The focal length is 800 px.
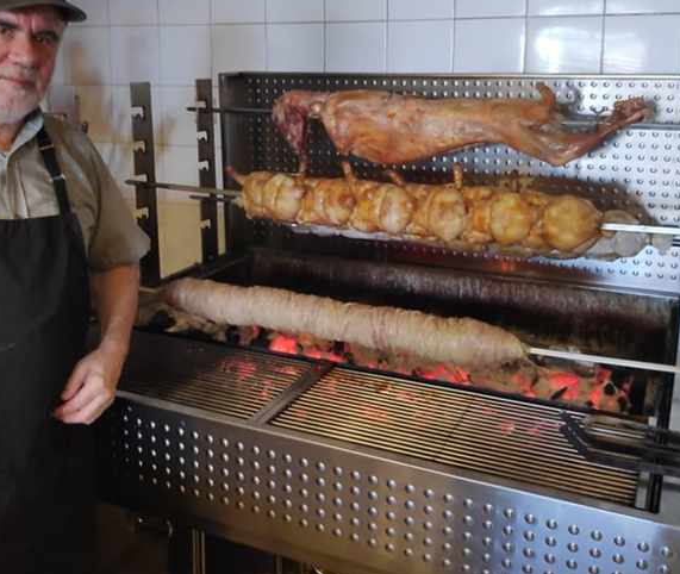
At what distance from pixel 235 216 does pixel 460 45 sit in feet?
2.83

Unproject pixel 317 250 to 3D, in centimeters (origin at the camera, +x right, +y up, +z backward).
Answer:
(-7, 11, -250)

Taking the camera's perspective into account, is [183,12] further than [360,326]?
Yes

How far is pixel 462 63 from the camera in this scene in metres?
2.40

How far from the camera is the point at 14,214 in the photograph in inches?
54.8

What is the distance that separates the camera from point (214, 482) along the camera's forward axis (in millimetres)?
1563

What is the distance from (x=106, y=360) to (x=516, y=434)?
79cm

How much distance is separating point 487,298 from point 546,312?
163mm

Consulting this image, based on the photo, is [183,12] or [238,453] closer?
[238,453]

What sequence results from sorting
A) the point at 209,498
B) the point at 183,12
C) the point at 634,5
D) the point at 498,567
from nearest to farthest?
1. the point at 498,567
2. the point at 209,498
3. the point at 634,5
4. the point at 183,12

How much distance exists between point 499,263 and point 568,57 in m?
0.62

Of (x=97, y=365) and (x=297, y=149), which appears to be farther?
(x=297, y=149)

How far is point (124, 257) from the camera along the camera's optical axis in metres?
1.67

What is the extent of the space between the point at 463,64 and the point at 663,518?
1.57 metres

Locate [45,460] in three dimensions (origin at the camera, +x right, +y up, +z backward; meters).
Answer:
(-0.54, -0.32, -1.47)

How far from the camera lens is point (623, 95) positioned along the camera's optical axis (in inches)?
79.9

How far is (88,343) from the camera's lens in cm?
181

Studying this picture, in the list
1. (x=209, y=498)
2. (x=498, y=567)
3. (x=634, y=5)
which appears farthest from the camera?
(x=634, y=5)

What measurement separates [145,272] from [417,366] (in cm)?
77

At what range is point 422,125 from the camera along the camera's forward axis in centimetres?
196

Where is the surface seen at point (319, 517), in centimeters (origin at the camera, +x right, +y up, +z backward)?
(-4, -42, -145)

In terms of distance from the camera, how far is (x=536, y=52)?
7.52 ft

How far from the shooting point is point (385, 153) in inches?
80.0
